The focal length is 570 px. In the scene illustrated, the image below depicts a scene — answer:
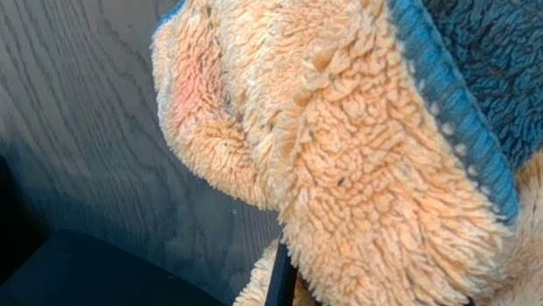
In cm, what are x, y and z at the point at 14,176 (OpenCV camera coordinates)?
(-22.4, 2.2, 50.5)

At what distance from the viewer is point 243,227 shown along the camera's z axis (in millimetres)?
495

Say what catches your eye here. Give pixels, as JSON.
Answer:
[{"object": "orange-tan cloth", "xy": [360, 146]}]

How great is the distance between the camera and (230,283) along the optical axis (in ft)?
1.765

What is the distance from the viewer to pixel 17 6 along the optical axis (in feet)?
1.356

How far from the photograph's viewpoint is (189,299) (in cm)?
48.0

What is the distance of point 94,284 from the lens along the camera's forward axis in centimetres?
44.9

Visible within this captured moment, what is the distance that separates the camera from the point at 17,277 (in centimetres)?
42.3

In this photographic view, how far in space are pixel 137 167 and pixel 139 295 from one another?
10.5 cm

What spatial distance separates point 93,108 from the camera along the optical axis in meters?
0.451

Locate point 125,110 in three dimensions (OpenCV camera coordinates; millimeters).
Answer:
(-112, -30, 447)

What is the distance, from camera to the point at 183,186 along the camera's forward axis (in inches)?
18.83
